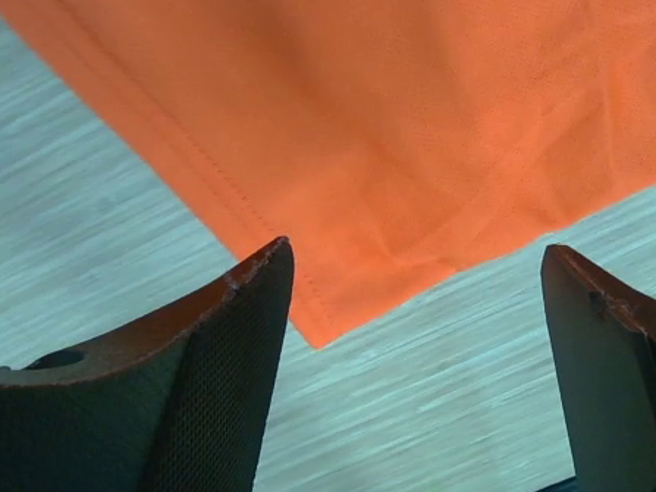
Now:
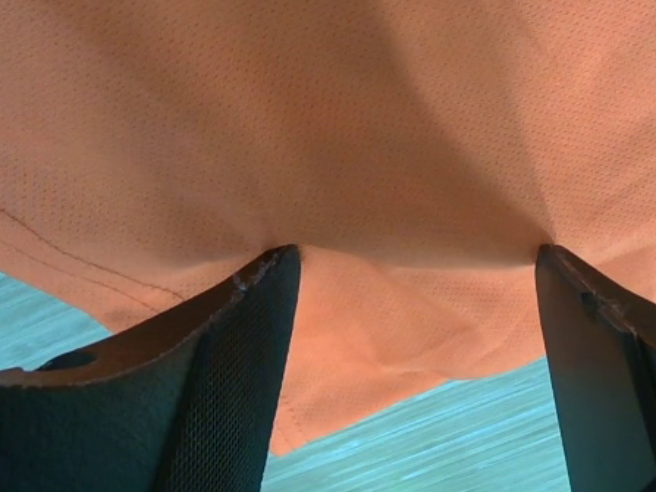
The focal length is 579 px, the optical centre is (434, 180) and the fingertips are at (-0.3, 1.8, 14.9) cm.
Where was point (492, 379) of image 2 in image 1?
[489, 272]
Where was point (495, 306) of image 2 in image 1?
[479, 184]
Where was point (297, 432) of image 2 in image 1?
[329, 325]
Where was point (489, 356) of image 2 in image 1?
[481, 235]
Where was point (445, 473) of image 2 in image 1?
[460, 408]
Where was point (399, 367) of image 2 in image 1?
[409, 259]
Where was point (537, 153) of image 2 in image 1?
[499, 30]
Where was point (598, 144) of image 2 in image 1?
[546, 24]
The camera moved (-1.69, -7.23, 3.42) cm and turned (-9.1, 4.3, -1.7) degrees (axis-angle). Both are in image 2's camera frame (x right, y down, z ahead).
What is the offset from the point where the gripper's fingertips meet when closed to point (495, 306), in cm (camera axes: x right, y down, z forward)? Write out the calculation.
In image 1: (479, 184)
Lens distortion: small
Corrected for the turn = (479, 184) rotated by (9.1, -4.3, 1.7) degrees = (437, 92)
Shift in y = 92 − 306 = -214 px
Pixels from centre = 92 − 180 = -88 px
Depth = (focal length × move down − pixels from centre × move ahead) ÷ shift = (579 × (-7.23) − (-88) × 3.42) ÷ (-214) = (-4186.17 − (-300.96)) ÷ (-214) = -3885.21 ÷ (-214) = 18.2 cm
Right of the camera = (x − centre x) × depth ÷ focal length = (495 − 434) × 18.2 ÷ 579 = 1.9 cm
Down from the camera = (y − centre y) × depth ÷ focal length = (306 − 180) × 18.2 ÷ 579 = 4.0 cm
Offset = (right, down, depth) − fingertips = (1.9, 4.0, 18.2) − (-0.3, 1.8, 14.9) = (2.2, 2.2, 3.3) cm
Would the fingertips close on that exact spot? no
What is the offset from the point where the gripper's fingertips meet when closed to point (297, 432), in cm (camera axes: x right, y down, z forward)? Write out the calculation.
In image 1: (329, 325)
Lens distortion: small
Corrected for the turn = (329, 325) rotated by (9.1, -4.3, 1.7) degrees = (284, 228)
Shift in y = 228 − 432 = -204 px
Pixels from centre = 228 − 180 = 48 px
Depth = (focal length × move down − pixels from centre × move ahead) ÷ shift = (579 × (-7.23) − 48 × 3.42) ÷ (-204) = (-4186.17 − 164.16) ÷ (-204) = -4350.33 ÷ (-204) = 21.3 cm
Right of the camera = (x − centre x) × depth ÷ focal length = (297 − 434) × 21.3 ÷ 579 = -5.0 cm
Down from the camera = (y − centre y) × depth ÷ focal length = (432 − 180) × 21.3 ÷ 579 = 9.3 cm
Offset = (right, down, depth) − fingertips = (-5.0, 9.3, 21.3) − (-0.3, 1.8, 14.9) = (-4.7, 7.5, 6.4) cm
Would the fingertips close on that exact spot? no
